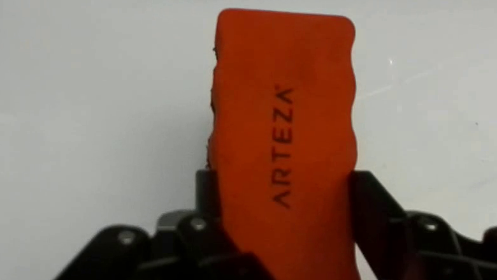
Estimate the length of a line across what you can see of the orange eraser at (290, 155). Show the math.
True size ≈ 5.2 cm
Endpoints: (208, 158), (356, 154)
Size in pixels = sqrt((356 - 208)^2 + (158 - 154)^2) = 148 px
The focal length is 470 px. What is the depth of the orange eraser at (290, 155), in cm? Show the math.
Depth = focal length * true size / size in pixels = 470 * 5.2 / 148 = 16.5 cm
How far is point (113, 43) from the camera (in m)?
0.28
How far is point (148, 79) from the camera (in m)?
0.28
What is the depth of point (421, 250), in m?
0.11
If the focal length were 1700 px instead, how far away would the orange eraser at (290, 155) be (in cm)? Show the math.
Depth = focal length * true size / size in pixels = 1700 * 5.2 / 148 = 59.7 cm
